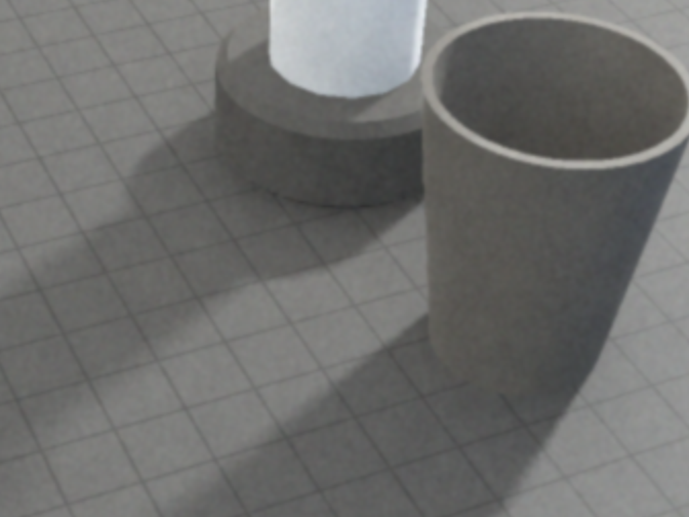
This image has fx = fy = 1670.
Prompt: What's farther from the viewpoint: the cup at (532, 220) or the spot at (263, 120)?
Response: The spot at (263, 120).

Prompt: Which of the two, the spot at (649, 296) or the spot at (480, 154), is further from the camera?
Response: The spot at (649, 296).

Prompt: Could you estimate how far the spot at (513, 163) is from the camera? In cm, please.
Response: 43.4 centimetres.

